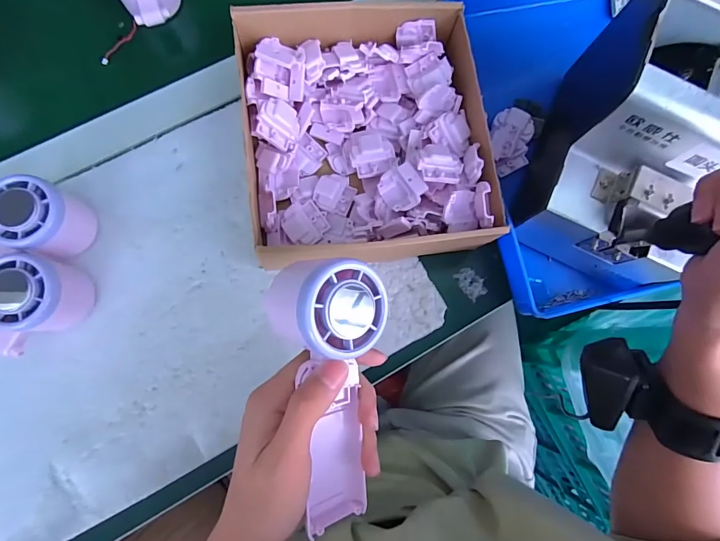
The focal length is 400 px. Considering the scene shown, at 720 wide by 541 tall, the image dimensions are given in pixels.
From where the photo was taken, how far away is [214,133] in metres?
0.363

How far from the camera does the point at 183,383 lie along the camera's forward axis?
335mm

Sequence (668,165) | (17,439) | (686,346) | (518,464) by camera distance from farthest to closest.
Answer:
(518,464) > (17,439) > (668,165) > (686,346)

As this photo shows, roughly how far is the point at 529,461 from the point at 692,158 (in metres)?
0.411

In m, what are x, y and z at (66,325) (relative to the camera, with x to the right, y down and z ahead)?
(-0.242, 0.046, 0.330)

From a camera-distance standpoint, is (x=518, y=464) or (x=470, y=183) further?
(x=518, y=464)

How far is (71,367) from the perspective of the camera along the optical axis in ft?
1.073

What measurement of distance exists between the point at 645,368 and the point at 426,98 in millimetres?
258

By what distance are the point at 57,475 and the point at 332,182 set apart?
0.325 meters

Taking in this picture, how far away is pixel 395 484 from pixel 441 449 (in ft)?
0.278

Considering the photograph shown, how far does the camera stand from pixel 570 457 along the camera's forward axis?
0.665 m

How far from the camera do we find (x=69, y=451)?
319mm

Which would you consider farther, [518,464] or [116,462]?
[518,464]

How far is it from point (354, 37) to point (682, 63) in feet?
0.840

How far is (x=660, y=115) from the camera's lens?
0.796 feet

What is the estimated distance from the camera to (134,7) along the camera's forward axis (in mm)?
367

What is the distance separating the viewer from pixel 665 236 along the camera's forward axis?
0.761ft

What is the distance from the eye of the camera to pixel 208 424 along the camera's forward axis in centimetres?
33.5

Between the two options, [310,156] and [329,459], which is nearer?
[329,459]

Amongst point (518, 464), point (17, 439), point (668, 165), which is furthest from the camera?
point (518, 464)

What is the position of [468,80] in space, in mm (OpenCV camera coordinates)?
(92, -161, 335)

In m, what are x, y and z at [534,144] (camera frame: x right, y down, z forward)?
(0.166, -0.120, 0.375)

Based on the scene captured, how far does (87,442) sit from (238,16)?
361 mm
